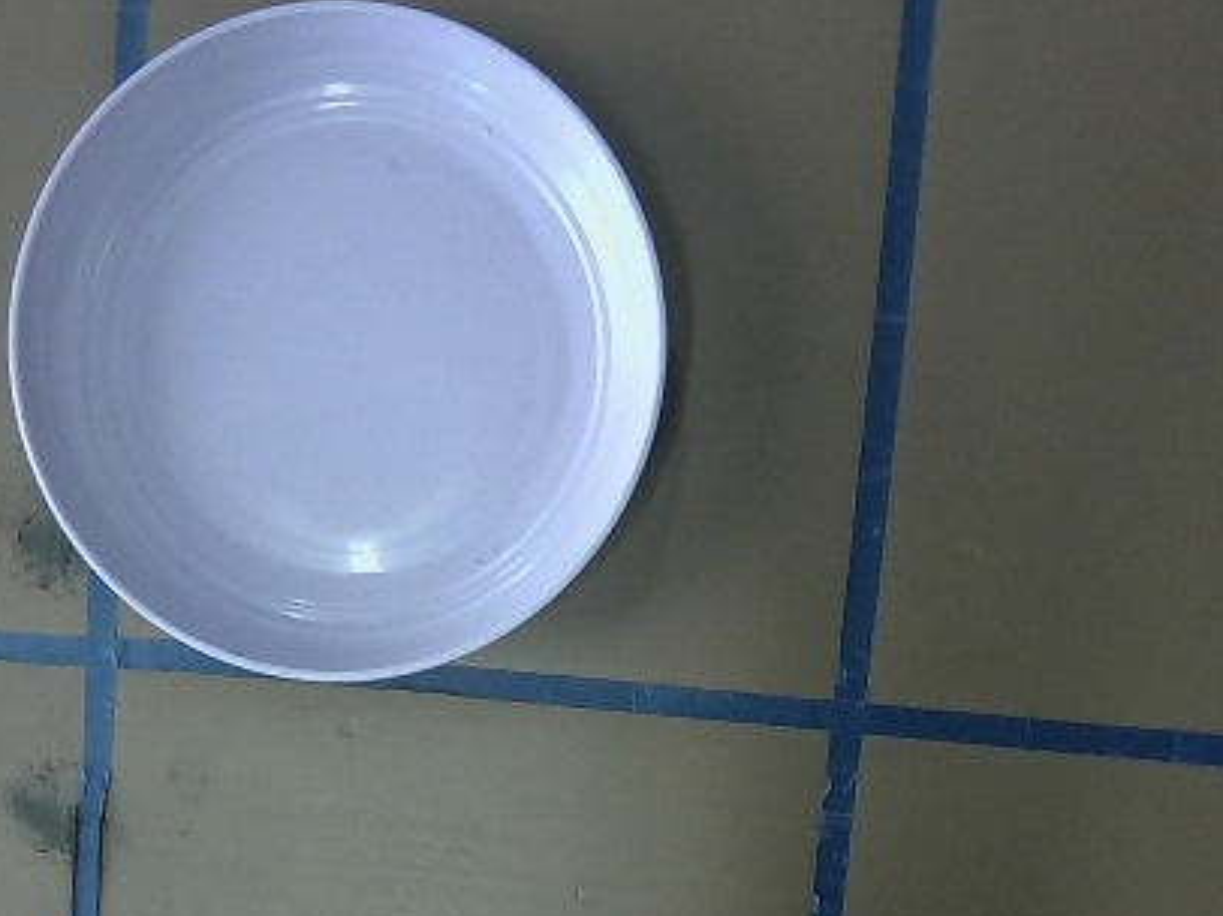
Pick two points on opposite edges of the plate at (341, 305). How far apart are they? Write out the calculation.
Real size ≈ 19.6 cm
Opposite edges: (10, 340), (664, 340)
Apparent size = 664 − 10 = 654 px
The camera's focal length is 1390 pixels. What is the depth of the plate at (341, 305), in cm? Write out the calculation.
Depth = focal length × real size ÷ apparent size = 1390 × 19.6 ÷ 654 = 41.7 cm
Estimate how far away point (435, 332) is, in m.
0.43
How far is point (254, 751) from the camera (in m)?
0.45
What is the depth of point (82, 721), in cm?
45.5
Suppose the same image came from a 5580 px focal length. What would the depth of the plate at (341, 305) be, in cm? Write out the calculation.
Depth = focal length × real size ÷ apparent size = 5580 × 19.6 ÷ 654 = 167.2 cm
